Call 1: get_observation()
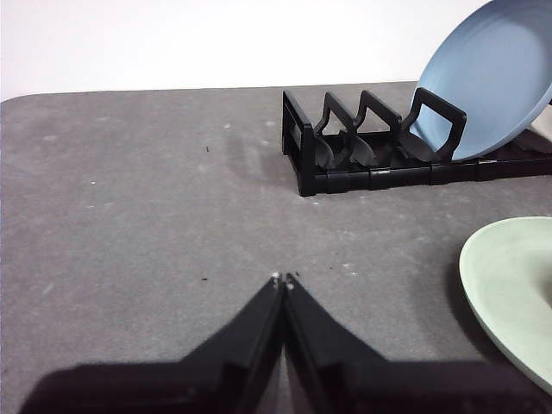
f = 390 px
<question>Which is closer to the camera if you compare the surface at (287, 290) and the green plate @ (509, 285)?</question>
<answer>The surface at (287, 290).</answer>
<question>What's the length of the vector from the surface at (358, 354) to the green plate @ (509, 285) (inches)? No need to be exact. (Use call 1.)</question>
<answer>11 inches.</answer>
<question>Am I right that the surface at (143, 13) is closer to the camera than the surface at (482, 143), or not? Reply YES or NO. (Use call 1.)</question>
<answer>NO.</answer>
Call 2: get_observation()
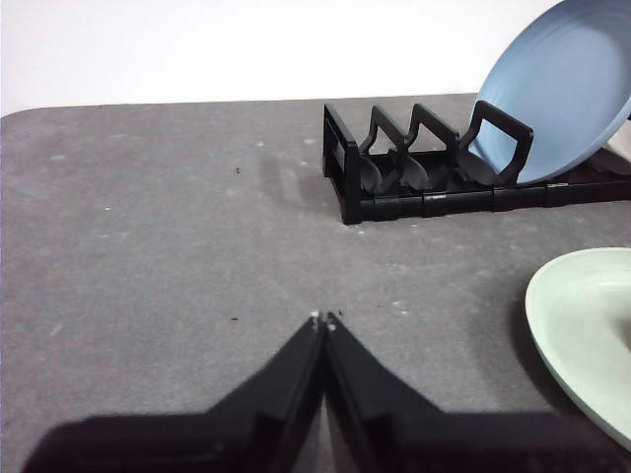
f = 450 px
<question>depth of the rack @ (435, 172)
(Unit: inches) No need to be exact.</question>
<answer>19 inches.</answer>
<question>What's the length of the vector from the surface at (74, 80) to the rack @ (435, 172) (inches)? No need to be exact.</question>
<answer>22 inches.</answer>
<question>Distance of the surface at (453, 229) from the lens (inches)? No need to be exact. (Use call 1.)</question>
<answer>14 inches.</answer>
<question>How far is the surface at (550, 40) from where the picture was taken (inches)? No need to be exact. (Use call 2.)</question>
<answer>19 inches.</answer>
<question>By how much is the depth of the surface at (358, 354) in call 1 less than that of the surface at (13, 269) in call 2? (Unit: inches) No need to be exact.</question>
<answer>10 inches.</answer>
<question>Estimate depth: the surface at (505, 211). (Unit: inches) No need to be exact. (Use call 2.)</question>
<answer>17 inches.</answer>
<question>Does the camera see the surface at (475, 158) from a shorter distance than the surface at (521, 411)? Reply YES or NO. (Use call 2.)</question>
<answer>NO.</answer>
